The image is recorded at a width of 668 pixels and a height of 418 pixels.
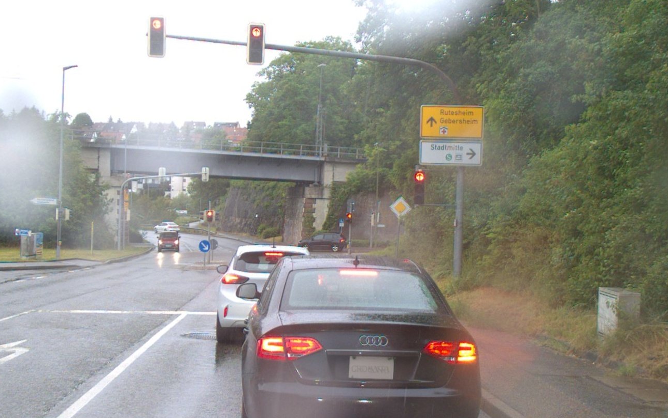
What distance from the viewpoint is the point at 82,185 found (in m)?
64.8

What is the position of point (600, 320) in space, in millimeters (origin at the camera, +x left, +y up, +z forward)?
(-3929, -1565, 12496)

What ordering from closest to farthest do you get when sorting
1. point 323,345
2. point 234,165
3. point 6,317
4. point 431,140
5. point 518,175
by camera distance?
1. point 323,345
2. point 6,317
3. point 518,175
4. point 431,140
5. point 234,165

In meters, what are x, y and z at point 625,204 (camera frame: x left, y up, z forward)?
(-4.47, 0.07, 13.08)

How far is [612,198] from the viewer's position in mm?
13703

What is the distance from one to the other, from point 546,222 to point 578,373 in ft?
24.2

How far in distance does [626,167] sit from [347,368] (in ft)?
28.8

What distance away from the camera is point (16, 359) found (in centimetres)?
1027

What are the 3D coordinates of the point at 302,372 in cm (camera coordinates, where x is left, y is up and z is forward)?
(20, -102, 546)

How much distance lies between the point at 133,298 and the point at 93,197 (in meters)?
46.7

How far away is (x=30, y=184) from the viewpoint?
62.9 meters

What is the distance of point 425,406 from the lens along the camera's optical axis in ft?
18.2

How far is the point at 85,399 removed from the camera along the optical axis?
773 centimetres

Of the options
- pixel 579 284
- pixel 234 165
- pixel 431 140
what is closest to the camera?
pixel 579 284

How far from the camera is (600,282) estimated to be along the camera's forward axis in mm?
13178

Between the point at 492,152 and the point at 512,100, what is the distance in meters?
1.70

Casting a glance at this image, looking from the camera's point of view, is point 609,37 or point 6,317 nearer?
point 609,37

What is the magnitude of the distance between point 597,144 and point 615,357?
410cm

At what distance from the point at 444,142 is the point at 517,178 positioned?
2.61 metres

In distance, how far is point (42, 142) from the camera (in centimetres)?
6402

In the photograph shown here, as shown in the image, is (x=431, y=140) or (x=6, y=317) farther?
(x=431, y=140)

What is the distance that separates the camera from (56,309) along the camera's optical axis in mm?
17720

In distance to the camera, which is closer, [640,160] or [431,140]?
[640,160]
